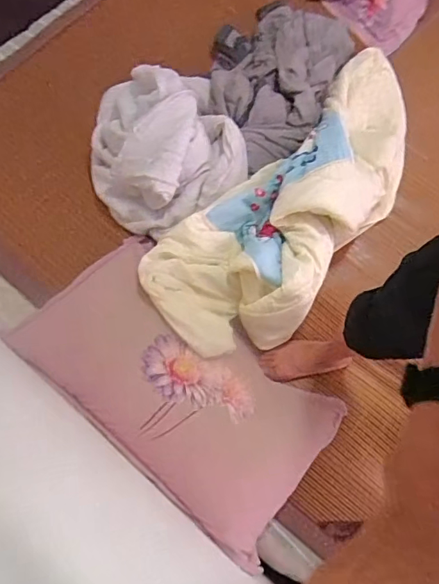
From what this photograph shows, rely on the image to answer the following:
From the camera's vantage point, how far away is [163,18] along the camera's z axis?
1547 millimetres

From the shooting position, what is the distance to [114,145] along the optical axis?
4.030ft

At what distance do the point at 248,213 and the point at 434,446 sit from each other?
3.177 ft

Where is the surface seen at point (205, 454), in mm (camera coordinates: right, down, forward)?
(-31, 365, 1062)

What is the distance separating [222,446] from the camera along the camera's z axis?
108.1cm

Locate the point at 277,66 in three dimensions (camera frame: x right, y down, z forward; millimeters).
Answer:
(160, -621, 1291)

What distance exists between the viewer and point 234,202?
3.801 feet

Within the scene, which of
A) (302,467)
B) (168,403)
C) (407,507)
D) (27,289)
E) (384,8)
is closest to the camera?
(407,507)

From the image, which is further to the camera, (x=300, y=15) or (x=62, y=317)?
(x=300, y=15)

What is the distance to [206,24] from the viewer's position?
5.190 feet

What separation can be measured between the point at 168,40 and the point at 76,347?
3.740ft

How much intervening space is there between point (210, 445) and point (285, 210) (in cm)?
56.7

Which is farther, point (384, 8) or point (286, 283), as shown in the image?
point (384, 8)

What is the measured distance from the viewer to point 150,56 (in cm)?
165.1

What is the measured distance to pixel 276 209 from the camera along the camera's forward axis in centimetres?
110.4

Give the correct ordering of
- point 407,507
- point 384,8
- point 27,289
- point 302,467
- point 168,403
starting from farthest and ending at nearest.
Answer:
point 384,8 → point 27,289 → point 302,467 → point 168,403 → point 407,507

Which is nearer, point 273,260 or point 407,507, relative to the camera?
point 407,507

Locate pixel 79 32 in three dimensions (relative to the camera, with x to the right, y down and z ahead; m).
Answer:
(-0.450, -0.831, 1.507)

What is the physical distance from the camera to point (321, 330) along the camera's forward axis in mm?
1211

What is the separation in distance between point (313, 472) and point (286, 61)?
1.071 meters

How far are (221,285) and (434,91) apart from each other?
94.5 cm

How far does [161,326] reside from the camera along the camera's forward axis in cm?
111.2

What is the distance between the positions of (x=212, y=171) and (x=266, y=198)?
0.152 metres
